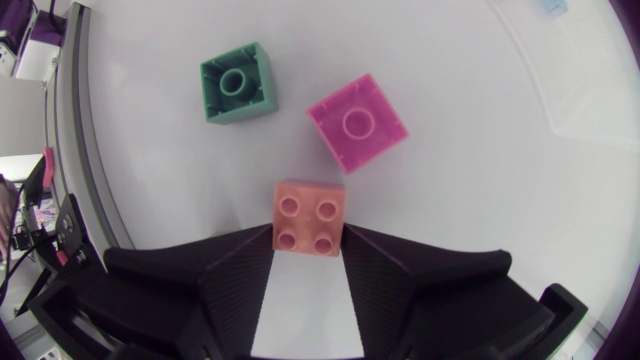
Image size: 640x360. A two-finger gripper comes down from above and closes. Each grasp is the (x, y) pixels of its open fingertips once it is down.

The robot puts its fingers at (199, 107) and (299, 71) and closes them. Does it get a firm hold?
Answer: Yes

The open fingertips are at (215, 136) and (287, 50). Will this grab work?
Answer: Yes

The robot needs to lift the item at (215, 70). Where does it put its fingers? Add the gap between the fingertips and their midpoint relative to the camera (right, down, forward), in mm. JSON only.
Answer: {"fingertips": [[198, 106], [301, 73]], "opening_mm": 60, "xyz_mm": [-34, -41, 110]}

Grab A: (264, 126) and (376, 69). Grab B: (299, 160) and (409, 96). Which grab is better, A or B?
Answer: B

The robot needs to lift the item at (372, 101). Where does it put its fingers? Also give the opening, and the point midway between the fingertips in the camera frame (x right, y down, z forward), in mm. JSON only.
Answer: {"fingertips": [[307, 157], [400, 98]], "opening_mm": 54, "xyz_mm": [21, -20, 105]}

